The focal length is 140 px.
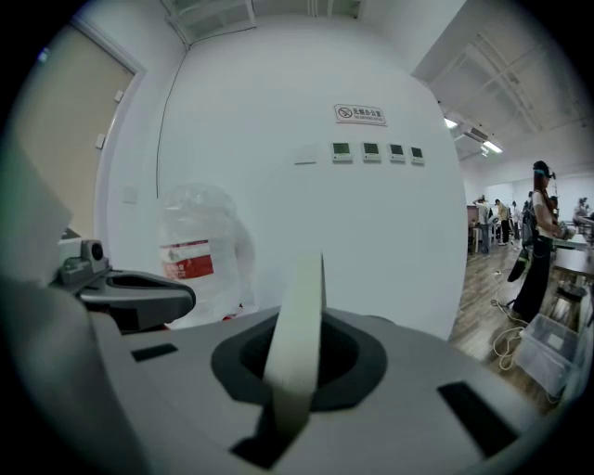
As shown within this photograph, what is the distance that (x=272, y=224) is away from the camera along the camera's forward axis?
0.549 m

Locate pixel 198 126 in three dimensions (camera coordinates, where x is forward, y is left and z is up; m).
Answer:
(0.515, 0.526, 0.570)

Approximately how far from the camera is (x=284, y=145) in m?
0.528

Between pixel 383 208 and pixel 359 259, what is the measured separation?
24.3 cm

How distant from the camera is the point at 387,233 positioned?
54.8cm

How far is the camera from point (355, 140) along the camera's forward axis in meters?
0.523

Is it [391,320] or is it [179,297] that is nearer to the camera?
[179,297]

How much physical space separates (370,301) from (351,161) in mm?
624

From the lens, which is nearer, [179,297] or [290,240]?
[179,297]

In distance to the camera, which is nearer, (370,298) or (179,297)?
(179,297)

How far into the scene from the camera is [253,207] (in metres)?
0.545

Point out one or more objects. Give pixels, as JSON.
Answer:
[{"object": "handle", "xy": [300, 343]}]

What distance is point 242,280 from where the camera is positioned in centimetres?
55.8

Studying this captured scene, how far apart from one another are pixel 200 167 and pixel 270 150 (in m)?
0.342

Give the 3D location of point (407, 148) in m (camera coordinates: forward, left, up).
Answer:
(0.519, -0.527, 0.432)

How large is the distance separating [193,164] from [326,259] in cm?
75.1

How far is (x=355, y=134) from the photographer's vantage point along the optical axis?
1.710 feet

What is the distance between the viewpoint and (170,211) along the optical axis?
0.937 feet
